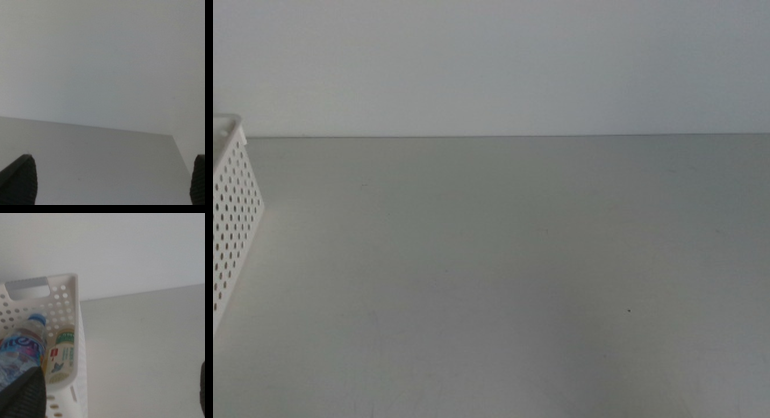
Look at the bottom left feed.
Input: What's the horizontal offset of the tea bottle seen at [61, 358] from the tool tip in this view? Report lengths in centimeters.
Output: 8.7 to the left
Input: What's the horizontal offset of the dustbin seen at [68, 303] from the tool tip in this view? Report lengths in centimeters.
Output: 9.4 to the left
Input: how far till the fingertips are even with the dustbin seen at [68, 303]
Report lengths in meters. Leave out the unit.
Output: 0.358
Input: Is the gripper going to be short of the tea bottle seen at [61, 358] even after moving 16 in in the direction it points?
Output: Nope
